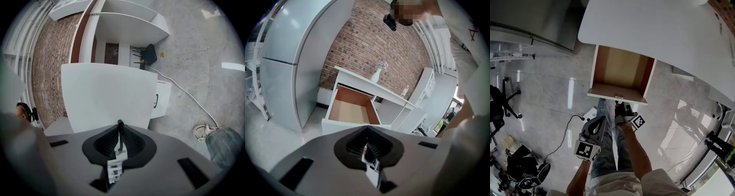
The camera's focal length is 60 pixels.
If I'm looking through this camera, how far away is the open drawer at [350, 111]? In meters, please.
0.419 m
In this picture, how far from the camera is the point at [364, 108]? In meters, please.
0.515 m
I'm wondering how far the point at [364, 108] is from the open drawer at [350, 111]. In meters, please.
0.137 m
